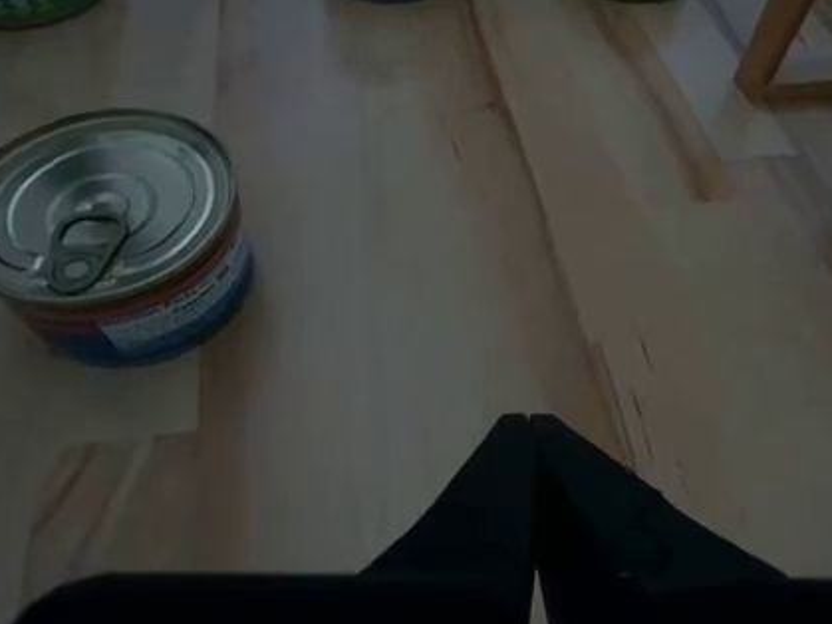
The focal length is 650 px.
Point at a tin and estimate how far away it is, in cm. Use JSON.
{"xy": [98, 215], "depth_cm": 20.5}
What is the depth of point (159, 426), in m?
0.209
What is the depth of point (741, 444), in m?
0.222
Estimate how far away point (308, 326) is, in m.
0.235
